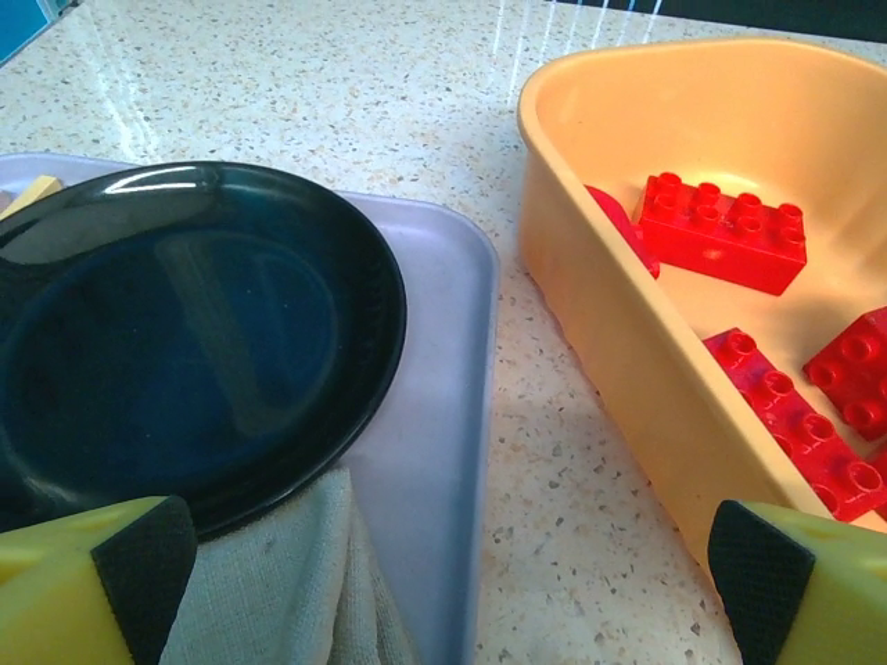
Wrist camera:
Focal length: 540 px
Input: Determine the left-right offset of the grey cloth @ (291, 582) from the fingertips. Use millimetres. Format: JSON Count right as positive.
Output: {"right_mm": -36}
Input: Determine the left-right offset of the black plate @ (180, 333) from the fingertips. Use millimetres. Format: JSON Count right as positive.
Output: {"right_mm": -88}
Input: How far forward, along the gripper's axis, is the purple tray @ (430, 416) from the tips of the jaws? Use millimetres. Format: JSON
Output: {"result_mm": 76}
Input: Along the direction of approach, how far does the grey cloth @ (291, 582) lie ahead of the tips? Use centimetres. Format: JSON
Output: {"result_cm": 1.4}
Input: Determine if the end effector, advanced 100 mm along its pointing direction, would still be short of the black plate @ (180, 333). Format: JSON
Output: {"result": false}
